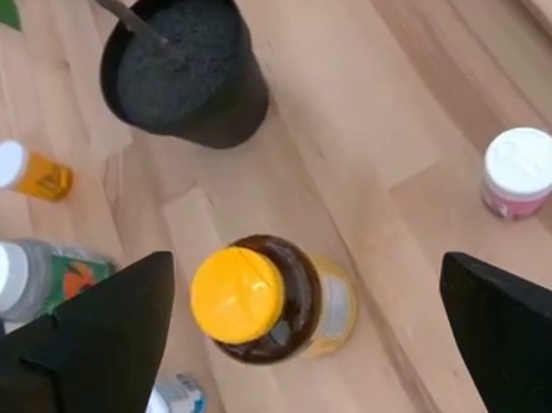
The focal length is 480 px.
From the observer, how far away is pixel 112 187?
46.1 centimetres

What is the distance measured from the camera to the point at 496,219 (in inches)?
13.13

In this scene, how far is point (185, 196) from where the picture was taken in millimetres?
428

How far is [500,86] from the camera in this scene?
35.2 cm

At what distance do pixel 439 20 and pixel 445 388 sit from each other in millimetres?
275

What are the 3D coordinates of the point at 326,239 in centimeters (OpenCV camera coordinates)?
(3.8, 2.5, 37.3)

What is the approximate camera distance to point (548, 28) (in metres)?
0.310

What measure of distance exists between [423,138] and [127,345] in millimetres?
323

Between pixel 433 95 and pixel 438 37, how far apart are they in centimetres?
5.0

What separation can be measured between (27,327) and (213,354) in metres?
0.330

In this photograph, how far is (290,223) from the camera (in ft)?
1.269

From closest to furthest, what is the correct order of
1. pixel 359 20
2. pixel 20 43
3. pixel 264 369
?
pixel 264 369, pixel 359 20, pixel 20 43

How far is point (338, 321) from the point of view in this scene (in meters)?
0.301

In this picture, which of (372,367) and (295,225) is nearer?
(372,367)

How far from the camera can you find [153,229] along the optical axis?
1.419 feet

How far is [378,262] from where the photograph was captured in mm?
355

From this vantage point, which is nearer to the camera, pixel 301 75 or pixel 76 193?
pixel 301 75

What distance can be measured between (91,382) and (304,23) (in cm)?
40.7

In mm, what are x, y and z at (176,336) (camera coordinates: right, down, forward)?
(-82, 107, 400)

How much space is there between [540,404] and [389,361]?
10.80 inches

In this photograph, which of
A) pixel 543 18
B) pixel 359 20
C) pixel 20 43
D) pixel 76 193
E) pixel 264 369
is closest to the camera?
pixel 543 18

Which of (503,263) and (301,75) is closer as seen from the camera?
(503,263)

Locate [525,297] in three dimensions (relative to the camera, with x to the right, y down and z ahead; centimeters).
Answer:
(4.2, 1.5, 8.2)
